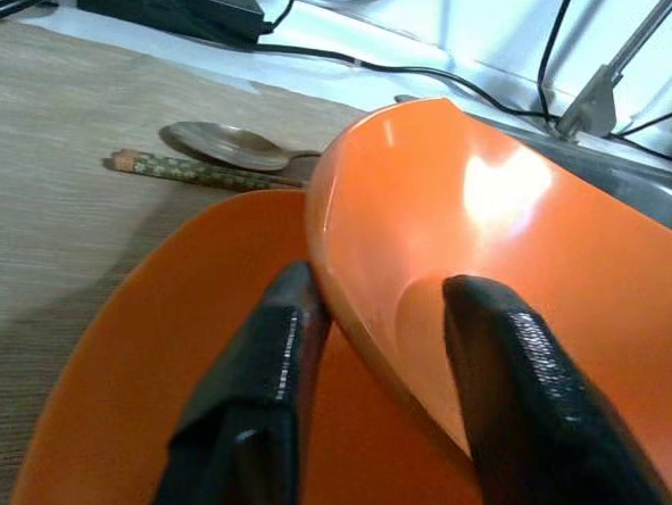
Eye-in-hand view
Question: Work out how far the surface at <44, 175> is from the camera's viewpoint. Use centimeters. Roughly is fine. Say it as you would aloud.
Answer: Eighteen centimetres.

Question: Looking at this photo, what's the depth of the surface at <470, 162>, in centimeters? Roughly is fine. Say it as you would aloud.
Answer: Twenty-one centimetres.

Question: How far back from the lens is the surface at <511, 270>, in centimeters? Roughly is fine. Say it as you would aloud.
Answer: Twenty-one centimetres.

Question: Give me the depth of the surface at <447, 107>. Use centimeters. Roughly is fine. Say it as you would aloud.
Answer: Twenty centimetres.

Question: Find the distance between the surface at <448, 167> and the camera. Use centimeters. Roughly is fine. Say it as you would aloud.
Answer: Twenty centimetres.

